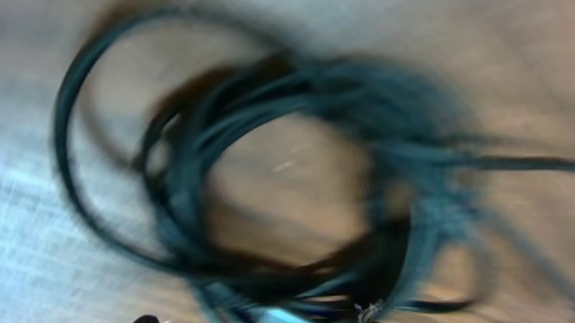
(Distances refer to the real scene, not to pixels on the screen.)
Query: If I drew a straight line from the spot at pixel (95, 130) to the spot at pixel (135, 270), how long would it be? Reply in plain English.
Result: The real-world distance between the spot at pixel (95, 130) and the spot at pixel (135, 270) is approximately 0.057 metres.
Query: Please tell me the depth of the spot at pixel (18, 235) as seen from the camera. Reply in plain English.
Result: From where the picture was taken, the spot at pixel (18, 235) is about 0.144 metres away.
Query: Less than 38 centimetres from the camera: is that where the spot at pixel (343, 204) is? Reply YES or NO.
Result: YES
